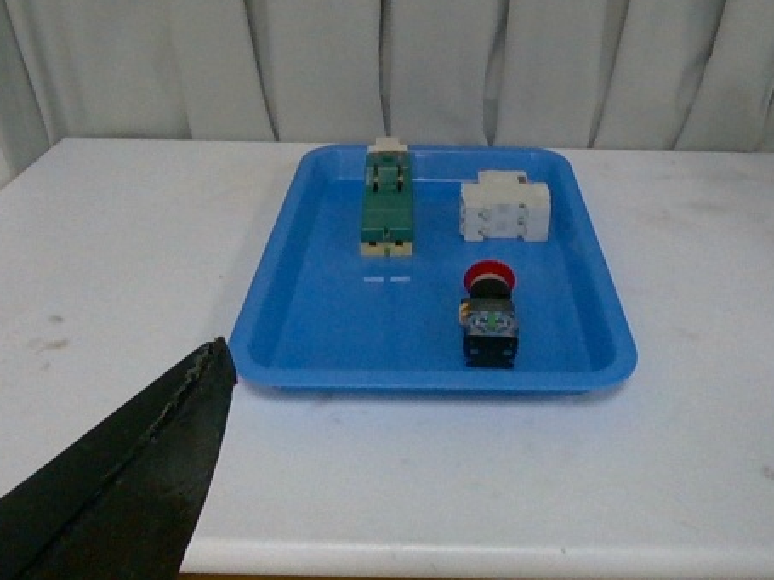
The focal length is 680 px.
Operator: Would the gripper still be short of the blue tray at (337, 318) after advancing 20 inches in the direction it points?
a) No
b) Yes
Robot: a
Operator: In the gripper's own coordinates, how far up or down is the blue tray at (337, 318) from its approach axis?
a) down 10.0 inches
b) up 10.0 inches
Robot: a
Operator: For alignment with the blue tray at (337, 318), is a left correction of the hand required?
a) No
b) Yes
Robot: b
